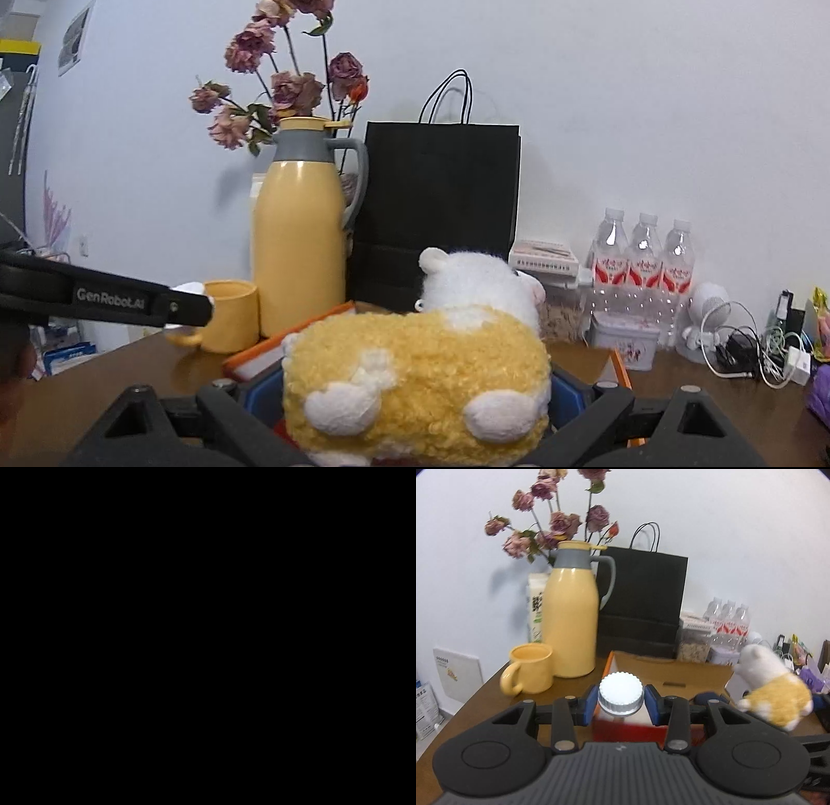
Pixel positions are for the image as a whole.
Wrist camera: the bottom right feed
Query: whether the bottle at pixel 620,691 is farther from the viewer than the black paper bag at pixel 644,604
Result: no
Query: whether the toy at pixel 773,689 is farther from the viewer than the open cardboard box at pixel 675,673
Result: no
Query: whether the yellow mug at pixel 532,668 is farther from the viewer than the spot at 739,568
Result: no
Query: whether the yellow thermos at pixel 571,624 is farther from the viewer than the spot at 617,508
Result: no
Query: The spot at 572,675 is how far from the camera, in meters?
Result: about 0.440 m
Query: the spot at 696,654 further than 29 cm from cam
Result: yes
